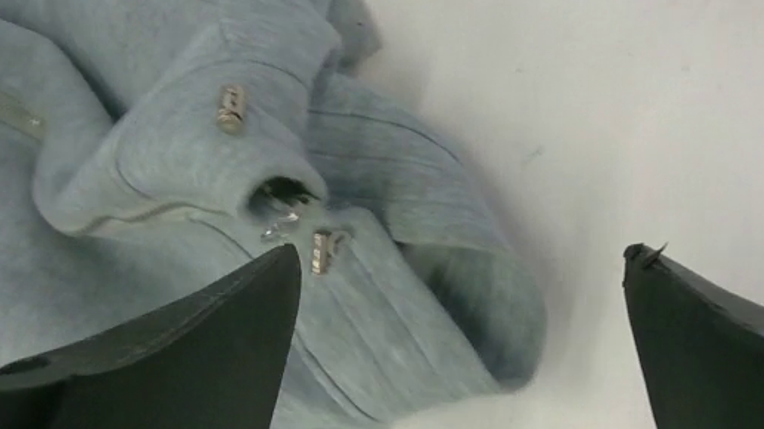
is the jacket located at [172, 9] more right than the gripper fingers
=> no
the depth at the jacket located at [172, 9]?
=> 30.9 cm
